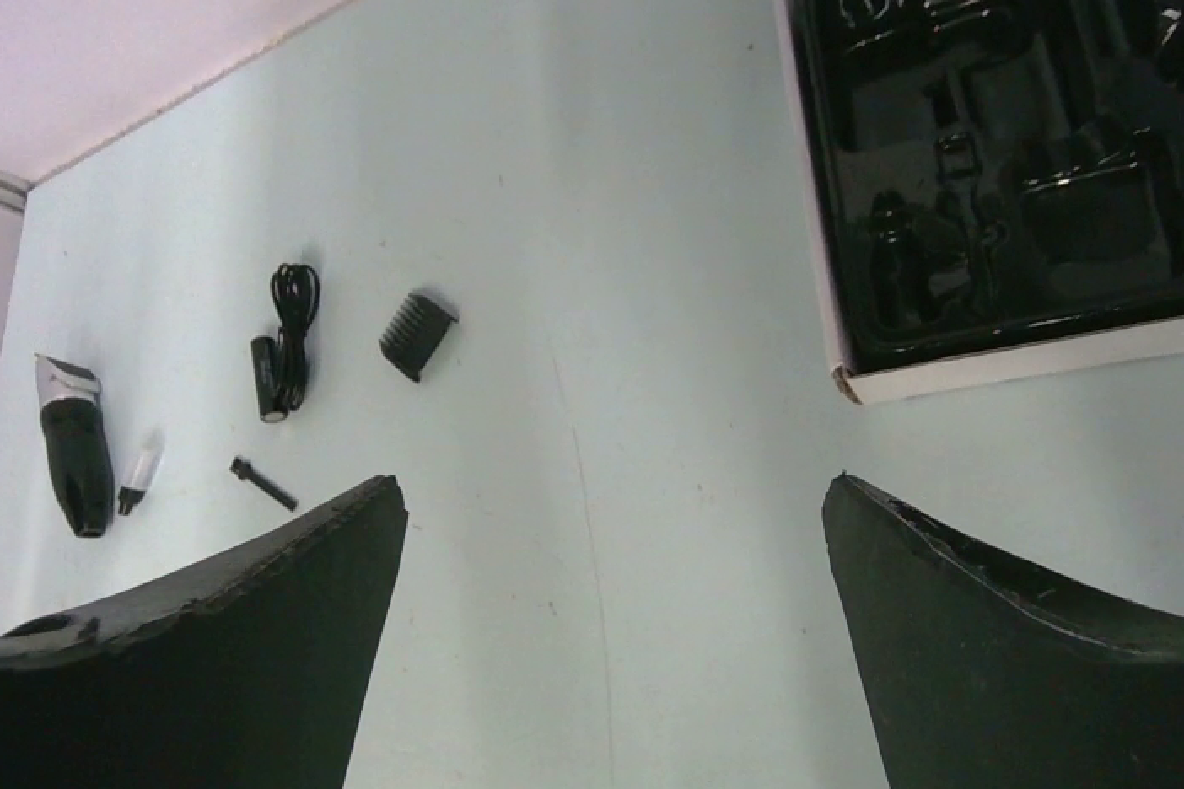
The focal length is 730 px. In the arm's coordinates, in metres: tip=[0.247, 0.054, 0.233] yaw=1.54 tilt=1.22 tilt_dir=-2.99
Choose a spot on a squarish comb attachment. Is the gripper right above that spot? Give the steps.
Squarish comb attachment: pixel (419, 327)
Going straight down, the gripper lands at: (830, 566)
Error right in the picture: about -0.250 m
Error up in the picture: about 0.162 m
Picture right, in the arm's axes = (cos(yaw), sin(yaw)) = (cos(1.54), sin(1.54)) = (0.031, 1.000)
Picture up, in the arm's axes = (-sin(yaw), cos(yaw)) = (-1.000, 0.031)
Move = error right * picture right + error up * picture up = -0.250 * (0.031, 1.000) + 0.162 * (-1.000, 0.031) = (-0.170, -0.245) m
New position = tip + move = (0.247, 0.054) + (-0.170, -0.245) = (0.077, -0.191) m
Distance to move = sqrt((-0.170)^2 + (-0.245)^2) = 0.298 m
Lined up (within 0.02 m)? 0.298 >= 0.02, so no
